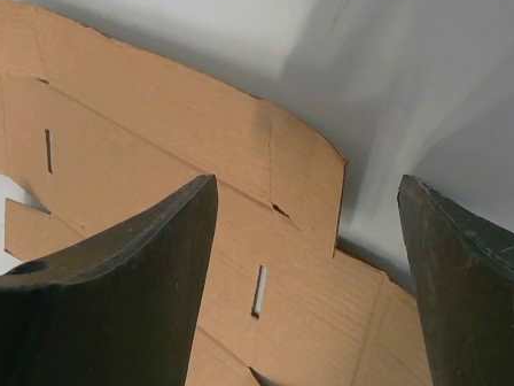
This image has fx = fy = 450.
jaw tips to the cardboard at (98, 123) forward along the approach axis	0.086 metres
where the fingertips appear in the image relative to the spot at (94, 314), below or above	above
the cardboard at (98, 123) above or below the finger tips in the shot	above
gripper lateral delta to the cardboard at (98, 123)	left 0.121 metres
